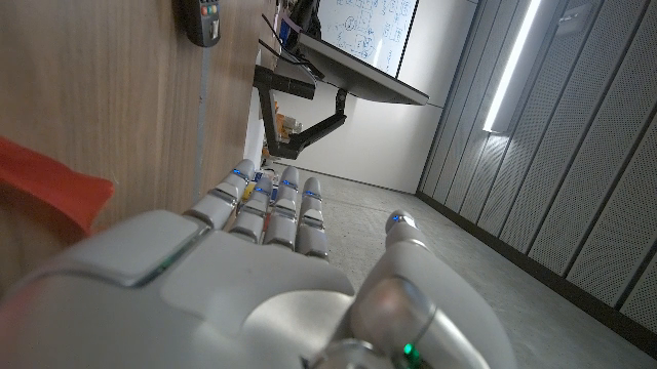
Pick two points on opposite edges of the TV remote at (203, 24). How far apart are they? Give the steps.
Physical span ~ 3.0 cm
Edges: (183, 24), (219, 24)
Span in pixels = 219 - 183 = 36 px
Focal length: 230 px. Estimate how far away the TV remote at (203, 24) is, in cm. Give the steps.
Distance = focal length * physical span / span in pixels = 230 * 3.0 / 36 = 19.2 cm
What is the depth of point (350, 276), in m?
0.85
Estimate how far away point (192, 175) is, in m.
0.28
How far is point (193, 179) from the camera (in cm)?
29.0
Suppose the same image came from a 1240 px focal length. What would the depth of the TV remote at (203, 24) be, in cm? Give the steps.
Distance = focal length * physical span / span in pixels = 1240 * 3.0 / 36 = 103.3 cm
